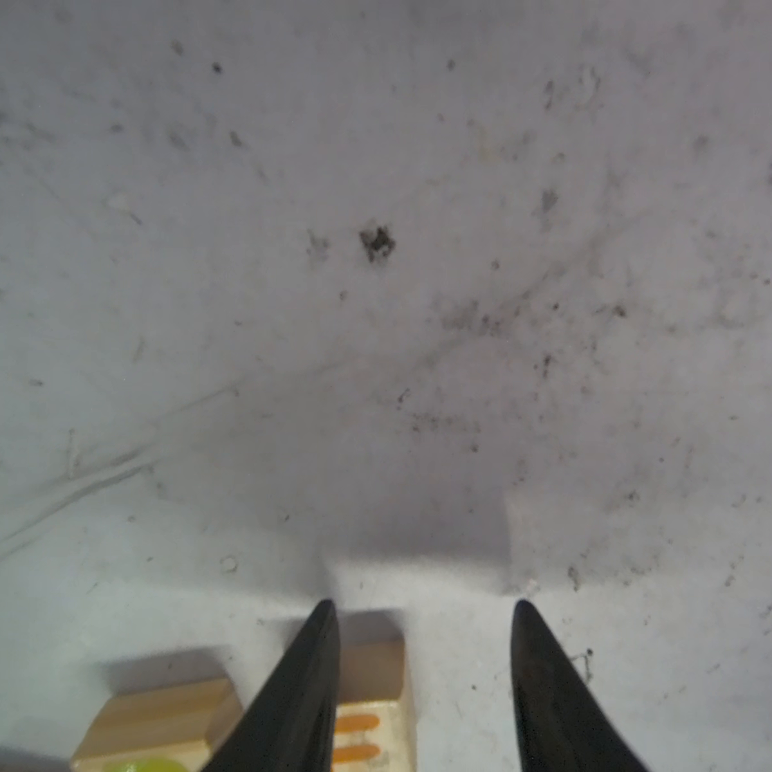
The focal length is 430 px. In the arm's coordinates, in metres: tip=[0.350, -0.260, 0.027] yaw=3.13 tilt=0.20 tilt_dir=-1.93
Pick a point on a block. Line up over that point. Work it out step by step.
Block: pixel (159, 730)
Spot straight below the gripper: (429, 598)
Gap right in the image ≈ -0.061 m
Gap up in the image ≈ -0.023 m
Image right, in the arm's axes = (cos(yaw), sin(yaw)) = (cos(3.13), sin(3.13)) = (-1.000, 0.012)
Image up, in the arm's axes = (-sin(yaw), cos(yaw)) = (-0.012, -1.000)
Move = gap right × image right + gap up × image up = -0.061 × (-1.000, 0.012) + (-0.023) × (-0.012, -1.000) = (0.061, 0.022) m
New position = tip + move = (0.350, -0.260) + (0.061, 0.022) = (0.411, -0.238) m
Length of the move = √(0.061² + 0.022²) = 0.065 m
Lined up before moving (within 0.02 m)? 0.065 ≥ 0.02, so no
